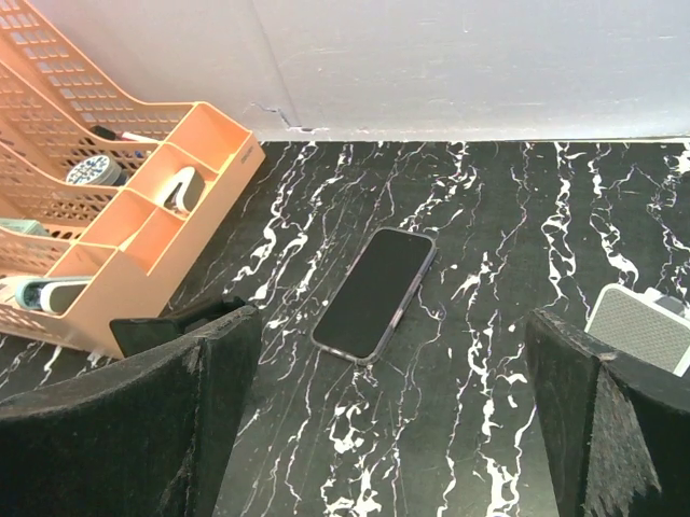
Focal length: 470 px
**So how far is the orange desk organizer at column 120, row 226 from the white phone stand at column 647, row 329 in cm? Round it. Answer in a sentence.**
The straight-line distance between the orange desk organizer at column 120, row 226 and the white phone stand at column 647, row 329 is 54 cm.

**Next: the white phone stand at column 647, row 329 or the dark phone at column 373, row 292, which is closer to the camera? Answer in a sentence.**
Of the white phone stand at column 647, row 329 and the dark phone at column 373, row 292, the camera is closer to the white phone stand.

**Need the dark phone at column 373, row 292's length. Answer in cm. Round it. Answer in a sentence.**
Physically, the dark phone at column 373, row 292 is about 15 cm in length.

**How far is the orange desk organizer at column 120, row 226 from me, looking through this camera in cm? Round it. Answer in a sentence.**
In this image, the depth of the orange desk organizer at column 120, row 226 is roughly 53 cm.

